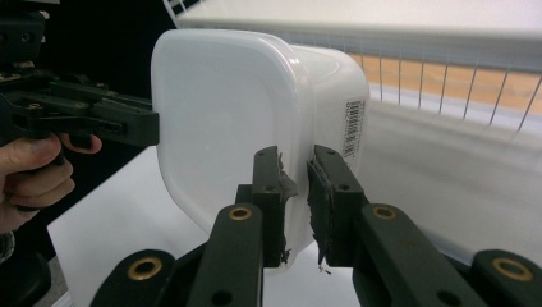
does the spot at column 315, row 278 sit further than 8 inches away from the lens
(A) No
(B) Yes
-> B
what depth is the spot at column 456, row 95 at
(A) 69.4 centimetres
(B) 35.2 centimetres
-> B
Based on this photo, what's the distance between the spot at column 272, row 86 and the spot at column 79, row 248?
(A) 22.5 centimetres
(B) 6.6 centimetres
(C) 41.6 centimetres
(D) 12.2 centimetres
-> C
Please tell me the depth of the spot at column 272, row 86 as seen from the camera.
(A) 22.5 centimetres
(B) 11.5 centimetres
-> B
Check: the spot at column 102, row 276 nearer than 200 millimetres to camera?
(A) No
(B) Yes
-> A
